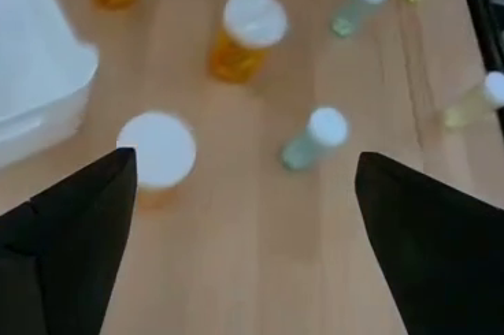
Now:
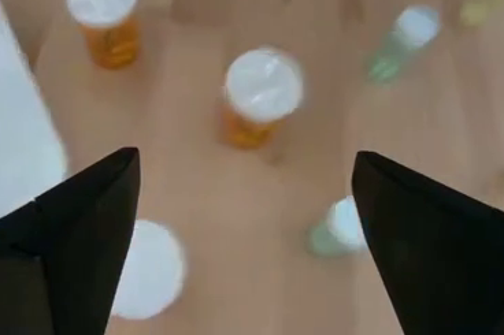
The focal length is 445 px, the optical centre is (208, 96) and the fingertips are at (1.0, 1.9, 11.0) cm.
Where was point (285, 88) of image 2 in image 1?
[273, 20]
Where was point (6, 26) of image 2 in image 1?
out of view
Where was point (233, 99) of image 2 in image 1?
[230, 26]
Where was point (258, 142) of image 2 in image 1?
[242, 77]
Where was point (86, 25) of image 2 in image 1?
out of view
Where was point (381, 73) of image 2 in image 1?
[342, 29]
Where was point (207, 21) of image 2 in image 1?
out of view
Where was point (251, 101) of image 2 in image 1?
[245, 29]
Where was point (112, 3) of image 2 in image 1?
out of view
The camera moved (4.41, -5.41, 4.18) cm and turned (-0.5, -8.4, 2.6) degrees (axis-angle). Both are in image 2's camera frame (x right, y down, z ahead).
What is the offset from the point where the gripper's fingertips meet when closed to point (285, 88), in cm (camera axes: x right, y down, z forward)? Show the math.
Match in image 1: (273, 20)
Lens distortion: small
With the camera's turn undone = (273, 20) rotated by (0.5, 8.4, -2.6) degrees = (338, 9)
Shift in y = 9 - 88 = -79 px
Pixels from centre = 9 - 96 = -87 px
Depth = (focal length × move down - pixels from centre × move ahead) / shift = (445 × (-5.41) - (-87) × 4.18) / (-79) = (-2407.45 - (-363.66)) / (-79) = -2043.79 / (-79) = 25.9 cm
Right of the camera = (x - centre x) × depth / focal length = (285 - 208) × 25.9 / 445 = 4.5 cm
Down from the camera = (y - centre y) × depth / focal length = (88 - 96) × 25.9 / 445 = -0.5 cm
Offset = (right, down, depth) - fingertips = (4.5, -0.5, 25.9) - (1.0, 1.9, 11.0) = (3.5, -2.4, 14.9) cm
Between the fingers? no
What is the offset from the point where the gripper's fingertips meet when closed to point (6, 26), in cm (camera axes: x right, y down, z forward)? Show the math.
Match in image 1: out of view, so can't triangulate
Estimated depth ≈ 27.5 cm
Right of the camera = (x - centre x) × depth / focal length = (6 - 208) × 27.5 / 445 = -12.5 cm
Down from the camera = (y - centre y) × depth / focal length = (26 - 96) × 27.5 / 445 = -4.3 cm
Offset = (right, down, depth) - fingertips = (-12.5, -4.3, 27.5) - (1.0, 1.9, 11.0) = (-13.5, -6.2, 16.5) cm
Between the fingers? no
